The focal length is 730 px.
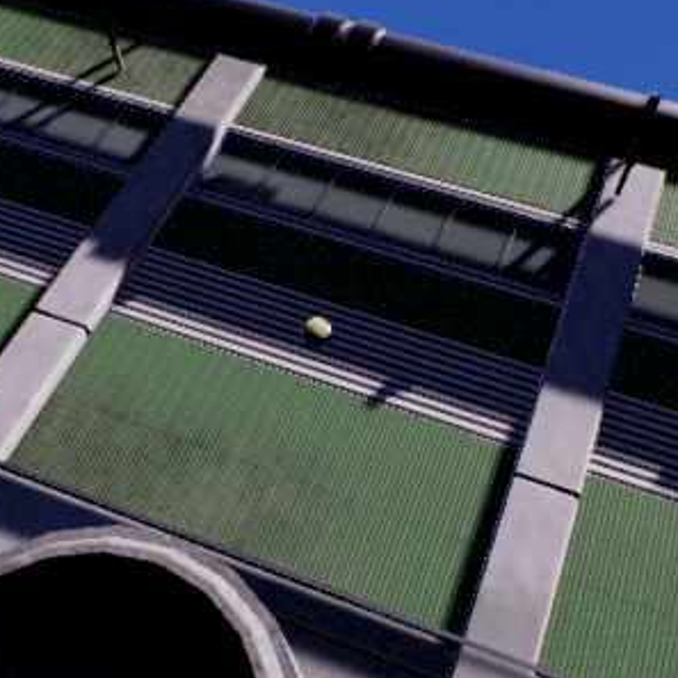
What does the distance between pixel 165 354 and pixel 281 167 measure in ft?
14.8

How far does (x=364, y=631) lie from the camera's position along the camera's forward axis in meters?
9.29

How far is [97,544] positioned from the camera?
349 centimetres

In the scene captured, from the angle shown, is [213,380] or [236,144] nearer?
[213,380]

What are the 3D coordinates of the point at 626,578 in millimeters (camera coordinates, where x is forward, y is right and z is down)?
(9540, 3937, 3285)

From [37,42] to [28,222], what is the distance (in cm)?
496

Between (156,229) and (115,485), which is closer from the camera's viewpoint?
(115,485)

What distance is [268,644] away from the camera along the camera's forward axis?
3279 millimetres

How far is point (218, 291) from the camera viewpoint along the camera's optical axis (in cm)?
1244

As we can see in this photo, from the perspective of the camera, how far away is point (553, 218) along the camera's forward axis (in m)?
13.1

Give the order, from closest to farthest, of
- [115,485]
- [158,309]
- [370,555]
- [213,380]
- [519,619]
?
1. [519,619]
2. [370,555]
3. [115,485]
4. [213,380]
5. [158,309]

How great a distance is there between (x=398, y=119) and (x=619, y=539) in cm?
889

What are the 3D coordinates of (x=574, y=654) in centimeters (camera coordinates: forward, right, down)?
(903, 307, 411)

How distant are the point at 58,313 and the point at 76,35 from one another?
24.0ft

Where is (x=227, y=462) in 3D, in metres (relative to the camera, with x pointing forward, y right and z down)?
(10.71, -1.63, 1.85)

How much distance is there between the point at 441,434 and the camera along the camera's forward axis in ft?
35.6

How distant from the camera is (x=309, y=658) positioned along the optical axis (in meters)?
9.12

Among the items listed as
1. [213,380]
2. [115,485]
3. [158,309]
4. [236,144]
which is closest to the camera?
[115,485]

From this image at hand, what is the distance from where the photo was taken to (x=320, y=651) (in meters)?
9.16

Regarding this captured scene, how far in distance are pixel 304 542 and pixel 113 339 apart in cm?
466

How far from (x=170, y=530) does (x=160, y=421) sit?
6.17 feet

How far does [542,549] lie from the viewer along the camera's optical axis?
378 inches

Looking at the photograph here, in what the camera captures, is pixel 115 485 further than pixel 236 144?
No
